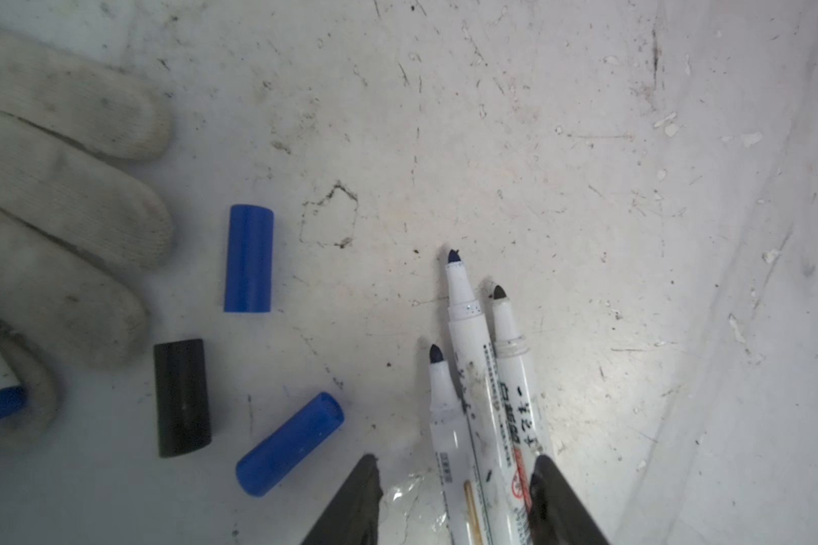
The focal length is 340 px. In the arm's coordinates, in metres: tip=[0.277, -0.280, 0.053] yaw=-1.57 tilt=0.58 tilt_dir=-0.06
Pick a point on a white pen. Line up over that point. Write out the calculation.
White pen: pixel (504, 485)
Spot straight below the gripper: (453, 447)
Gap right in the image ~ 0.017 m
Gap up in the image ~ -0.013 m
Image right, in the arm's axes = (cos(yaw), sin(yaw)) = (cos(-1.57), sin(-1.57)) = (0.001, -1.000)
Image up, in the arm's axes = (-sin(yaw), cos(yaw)) = (1.000, 0.001)
Move = gap right * image right + gap up * image up = 0.017 * (0.001, -1.000) + (-0.013) * (1.000, 0.001) = (-0.013, -0.017) m
New position = tip + move = (0.277, -0.280) + (-0.013, -0.017) = (0.264, -0.297) m
Length of the move = sqrt((-0.013)**2 + (-0.017)**2) = 0.021 m
Already lined up (within 0.02 m)? 0.021 >= 0.02, so no
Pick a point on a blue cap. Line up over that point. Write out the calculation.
Blue cap: pixel (250, 219)
Spot straight below the gripper: (453, 447)
Gap right in the image ~ -0.069 m
Gap up in the image ~ 0.073 m
Image right, in the arm's axes = (cos(yaw), sin(yaw)) = (cos(-1.57), sin(-1.57)) = (0.001, -1.000)
Image up, in the arm's axes = (-sin(yaw), cos(yaw)) = (1.000, 0.001)
Move = gap right * image right + gap up * image up = -0.069 * (0.001, -1.000) + 0.073 * (1.000, 0.001) = (0.073, 0.069) m
New position = tip + move = (0.277, -0.280) + (0.073, 0.069) = (0.350, -0.211) m
Length of the move = sqrt(0.073**2 + 0.069**2) = 0.100 m
Already lined up (within 0.02 m)? 0.100 >= 0.02, so no
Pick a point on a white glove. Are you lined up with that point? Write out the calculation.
White glove: pixel (54, 191)
Spot straight below the gripper: (453, 447)
Gap right in the image ~ -0.134 m
Gap up in the image ~ 0.082 m
Image right, in the arm's axes = (cos(yaw), sin(yaw)) = (cos(-1.57), sin(-1.57)) = (0.001, -1.000)
Image up, in the arm's axes = (-sin(yaw), cos(yaw)) = (1.000, 0.001)
Move = gap right * image right + gap up * image up = -0.134 * (0.001, -1.000) + 0.082 * (1.000, 0.001) = (0.082, 0.134) m
New position = tip + move = (0.277, -0.280) + (0.082, 0.134) = (0.359, -0.146) m
Length of the move = sqrt(0.082**2 + 0.134**2) = 0.157 m
Lined up (within 0.02 m)? 0.157 >= 0.02, so no
